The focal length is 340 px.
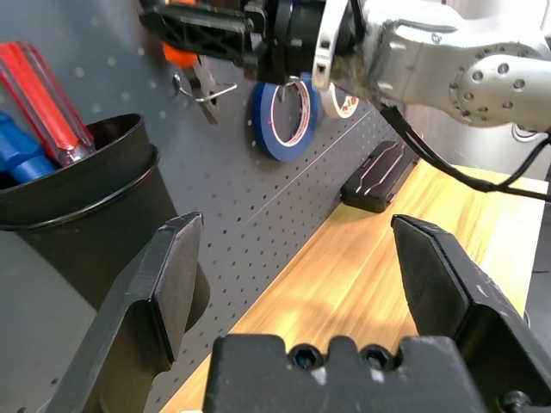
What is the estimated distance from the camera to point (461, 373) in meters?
0.06

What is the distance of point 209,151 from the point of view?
1.076 ft

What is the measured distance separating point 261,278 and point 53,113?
332 millimetres

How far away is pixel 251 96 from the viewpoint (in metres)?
0.36

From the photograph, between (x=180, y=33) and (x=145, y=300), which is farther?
(x=180, y=33)

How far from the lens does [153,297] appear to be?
0.08 metres

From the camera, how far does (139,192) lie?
156mm

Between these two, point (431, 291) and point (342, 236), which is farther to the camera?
point (342, 236)

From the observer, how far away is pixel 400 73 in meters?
0.21

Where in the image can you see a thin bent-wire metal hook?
[207,94]

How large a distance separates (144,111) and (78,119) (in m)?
0.08

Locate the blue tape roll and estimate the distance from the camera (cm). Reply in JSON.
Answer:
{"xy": [283, 116], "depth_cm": 40.8}

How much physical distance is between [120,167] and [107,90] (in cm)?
12.1

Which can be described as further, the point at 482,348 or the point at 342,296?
the point at 342,296

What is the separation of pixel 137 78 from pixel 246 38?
0.09 meters

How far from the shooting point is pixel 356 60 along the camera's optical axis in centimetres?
22.3

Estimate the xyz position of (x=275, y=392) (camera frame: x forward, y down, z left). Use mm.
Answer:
(52, 29, 0)

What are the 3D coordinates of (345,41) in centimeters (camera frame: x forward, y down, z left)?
(21.6, -10.4, -4.6)

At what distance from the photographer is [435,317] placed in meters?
0.09
